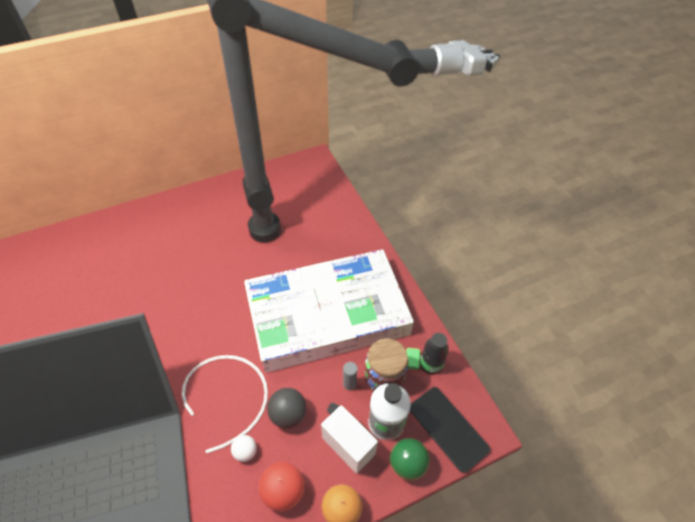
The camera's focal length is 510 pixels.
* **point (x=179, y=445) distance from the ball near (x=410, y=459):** 0.404 meters
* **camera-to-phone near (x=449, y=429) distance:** 0.927 meters
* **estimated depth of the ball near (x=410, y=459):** 0.840 meters
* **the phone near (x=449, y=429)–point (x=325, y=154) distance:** 0.784 meters
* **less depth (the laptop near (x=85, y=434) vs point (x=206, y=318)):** The laptop near (x=85, y=434)
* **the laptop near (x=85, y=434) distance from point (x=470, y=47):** 1.000 meters
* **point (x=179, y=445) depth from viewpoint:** 0.901 meters
